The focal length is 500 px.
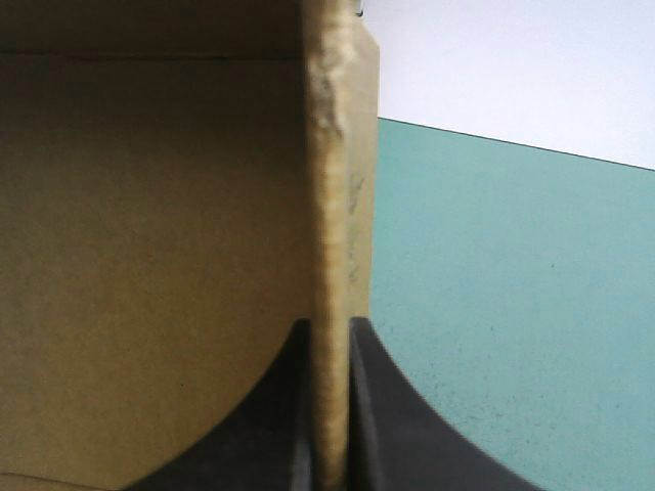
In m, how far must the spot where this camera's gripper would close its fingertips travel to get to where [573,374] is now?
0.361

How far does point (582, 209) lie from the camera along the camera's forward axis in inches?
19.39

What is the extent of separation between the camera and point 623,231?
0.479m

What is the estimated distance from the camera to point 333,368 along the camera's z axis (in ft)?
0.281

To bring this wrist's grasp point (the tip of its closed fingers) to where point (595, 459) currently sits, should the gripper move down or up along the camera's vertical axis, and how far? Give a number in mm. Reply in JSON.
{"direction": "down", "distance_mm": 144}

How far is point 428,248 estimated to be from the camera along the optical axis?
1.558 feet

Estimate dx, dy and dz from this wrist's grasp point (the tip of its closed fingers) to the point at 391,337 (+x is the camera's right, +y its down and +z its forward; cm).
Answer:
(5.4, 6.6, 30.9)

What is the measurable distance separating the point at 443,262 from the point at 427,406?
0.396m

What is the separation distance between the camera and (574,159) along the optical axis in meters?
0.525

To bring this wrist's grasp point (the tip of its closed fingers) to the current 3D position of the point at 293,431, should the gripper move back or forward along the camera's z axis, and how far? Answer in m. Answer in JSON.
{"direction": "back", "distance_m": 0.049}

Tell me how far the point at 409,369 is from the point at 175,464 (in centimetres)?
37.4

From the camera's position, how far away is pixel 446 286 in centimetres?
45.4

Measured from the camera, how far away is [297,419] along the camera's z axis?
0.077m

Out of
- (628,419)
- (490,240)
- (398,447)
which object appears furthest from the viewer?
(490,240)

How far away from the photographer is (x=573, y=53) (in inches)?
21.44

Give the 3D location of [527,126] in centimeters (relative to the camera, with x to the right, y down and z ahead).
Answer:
(21.2, -10.1, 53.5)

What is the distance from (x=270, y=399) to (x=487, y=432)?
359 mm

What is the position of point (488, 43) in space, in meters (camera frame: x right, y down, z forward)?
(0.176, -0.194, 0.553)

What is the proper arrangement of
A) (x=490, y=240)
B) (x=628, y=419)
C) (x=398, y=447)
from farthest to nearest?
(x=490, y=240) > (x=628, y=419) > (x=398, y=447)

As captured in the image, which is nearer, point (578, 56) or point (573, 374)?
point (573, 374)

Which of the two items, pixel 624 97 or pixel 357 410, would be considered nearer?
pixel 357 410

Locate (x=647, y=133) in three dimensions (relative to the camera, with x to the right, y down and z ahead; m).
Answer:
(0.330, -0.091, 0.525)

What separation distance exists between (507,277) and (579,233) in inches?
3.45

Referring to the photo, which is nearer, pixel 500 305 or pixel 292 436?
pixel 292 436

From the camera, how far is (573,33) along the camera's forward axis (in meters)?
0.547

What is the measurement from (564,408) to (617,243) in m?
0.169

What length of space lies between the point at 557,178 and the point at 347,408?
48.9 centimetres
